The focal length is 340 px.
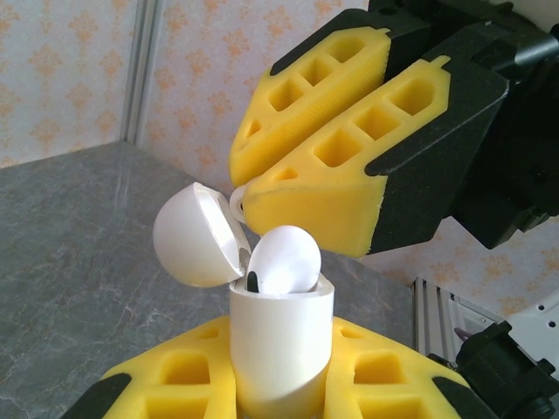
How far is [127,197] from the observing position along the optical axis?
0.602 meters

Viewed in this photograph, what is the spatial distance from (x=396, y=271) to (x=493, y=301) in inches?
7.44

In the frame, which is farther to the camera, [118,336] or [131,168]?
[131,168]

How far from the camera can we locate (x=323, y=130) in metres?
0.094

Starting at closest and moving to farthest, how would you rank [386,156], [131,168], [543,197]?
1. [386,156]
2. [543,197]
3. [131,168]

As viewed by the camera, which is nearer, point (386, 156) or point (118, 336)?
point (386, 156)

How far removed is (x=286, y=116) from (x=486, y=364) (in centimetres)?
37.9

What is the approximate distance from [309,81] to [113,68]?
0.725m

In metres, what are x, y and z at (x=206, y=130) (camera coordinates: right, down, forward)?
(-0.152, -0.177, 0.761)

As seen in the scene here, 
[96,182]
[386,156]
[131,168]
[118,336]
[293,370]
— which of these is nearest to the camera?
[293,370]

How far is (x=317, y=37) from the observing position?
0.383 ft

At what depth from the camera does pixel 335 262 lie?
654 mm

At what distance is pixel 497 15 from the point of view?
96 millimetres

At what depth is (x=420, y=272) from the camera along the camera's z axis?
0.704 meters

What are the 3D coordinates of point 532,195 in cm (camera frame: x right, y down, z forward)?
(8.0, -0.5, 10.5)

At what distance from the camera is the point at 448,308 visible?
2.123 feet

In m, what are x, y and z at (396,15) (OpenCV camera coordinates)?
(0.040, -0.065, 0.113)

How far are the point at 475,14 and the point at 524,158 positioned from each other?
45 mm

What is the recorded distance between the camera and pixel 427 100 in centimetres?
8.9

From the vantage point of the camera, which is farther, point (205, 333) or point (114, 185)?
point (114, 185)

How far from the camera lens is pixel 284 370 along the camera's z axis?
0.060m

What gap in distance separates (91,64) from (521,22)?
2.407ft

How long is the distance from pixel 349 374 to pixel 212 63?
73.4 cm
